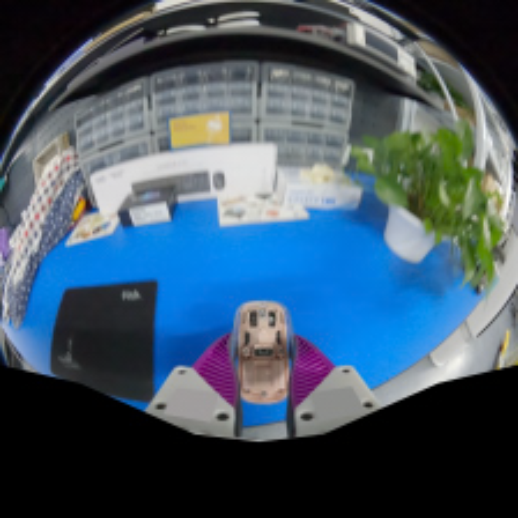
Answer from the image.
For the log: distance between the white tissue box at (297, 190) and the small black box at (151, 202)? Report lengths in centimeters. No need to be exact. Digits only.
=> 35
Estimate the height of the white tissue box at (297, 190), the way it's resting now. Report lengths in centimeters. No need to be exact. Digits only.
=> 7
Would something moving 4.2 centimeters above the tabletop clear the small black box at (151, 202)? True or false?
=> false
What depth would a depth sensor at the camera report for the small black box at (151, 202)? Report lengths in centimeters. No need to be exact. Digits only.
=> 42
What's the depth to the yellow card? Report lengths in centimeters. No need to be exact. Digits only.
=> 39
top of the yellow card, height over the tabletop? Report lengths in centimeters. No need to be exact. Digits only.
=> 22
